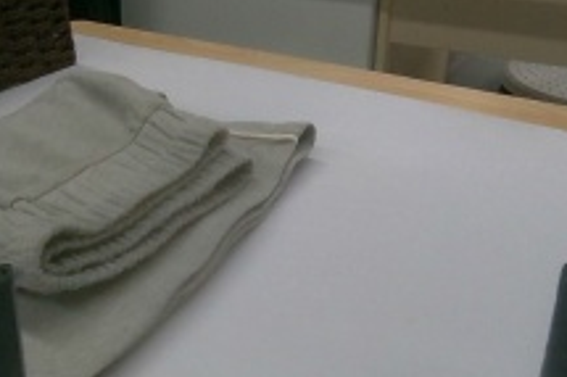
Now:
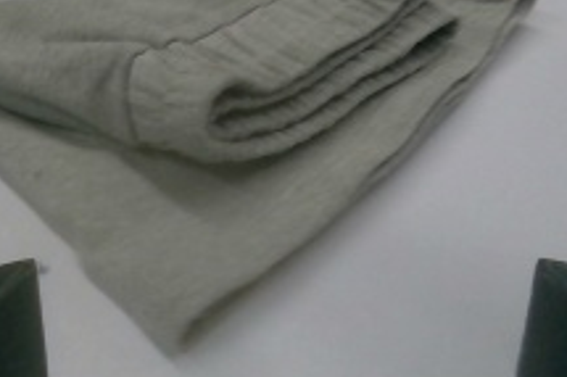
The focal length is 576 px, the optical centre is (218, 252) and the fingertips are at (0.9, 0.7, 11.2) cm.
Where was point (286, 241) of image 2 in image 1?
[109, 351]
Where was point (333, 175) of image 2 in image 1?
[150, 293]
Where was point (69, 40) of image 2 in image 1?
out of view
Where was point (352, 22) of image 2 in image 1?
[163, 171]
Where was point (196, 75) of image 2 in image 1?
[30, 227]
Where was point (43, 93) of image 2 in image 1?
out of view
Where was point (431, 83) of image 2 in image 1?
[230, 211]
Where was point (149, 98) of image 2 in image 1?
out of view
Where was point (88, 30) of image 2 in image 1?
out of view
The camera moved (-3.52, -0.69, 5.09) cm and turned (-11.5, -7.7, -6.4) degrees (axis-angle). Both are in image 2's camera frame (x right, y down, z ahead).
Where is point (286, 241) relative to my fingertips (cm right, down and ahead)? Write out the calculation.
In image 1: (109, 351)
Lens distortion: small
Corrected for the turn = (109, 351) rotated by (11.5, 7.7, 6.4) degrees = (185, 226)
Shift in x = 185 - 286 = -101 px
Pixels from centre = 185 - 218 = -33 px
Depth = (focal length * move right - pixels from centre * move ahead) / shift = (576 * (-3.52) - (-33) * 5.09) / (-101) = (-2027.52 - (-167.97)) / (-101) = -1859.55 / (-101) = 18.4 cm
Right of the camera = (x - centre x) * depth / focal length = (286 - 218) * 18.4 / 576 = 2.2 cm
Down from the camera = (y - centre y) * depth / focal length = (241 - 252) * 18.4 / 576 = -0.4 cm
From the fingertips = (right, down, depth) - fingertips = (2.2, -0.4, 18.4) - (0.9, 0.7, 11.2) = (1.3, -1.1, 7.2) cm
Between the fingers? no
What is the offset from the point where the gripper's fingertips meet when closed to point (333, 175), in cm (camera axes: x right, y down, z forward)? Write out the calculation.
In image 1: (150, 293)
Lens distortion: small
Corrected for the turn = (150, 293) rotated by (11.5, 7.7, 6.4) degrees = (230, 174)
Shift in x = 230 - 333 = -103 px
Pixels from centre = 230 - 218 = 12 px
Depth = (focal length * move right - pixels from centre * move ahead) / shift = (576 * (-3.52) - 12 * 5.09) / (-103) = (-2027.52 - 61.08) / (-103) = -2088.6 / (-103) = 20.3 cm
Right of the camera = (x - centre x) * depth / focal length = (333 - 218) * 20.3 / 576 = 4.1 cm
Down from the camera = (y - centre y) * depth / focal length = (175 - 252) * 20.3 / 576 = -2.7 cm
From the fingertips = (right, down, depth) - fingertips = (4.1, -2.7, 20.3) - (0.9, 0.7, 11.2) = (3.2, -3.4, 9.1) cm
Between the fingers? no
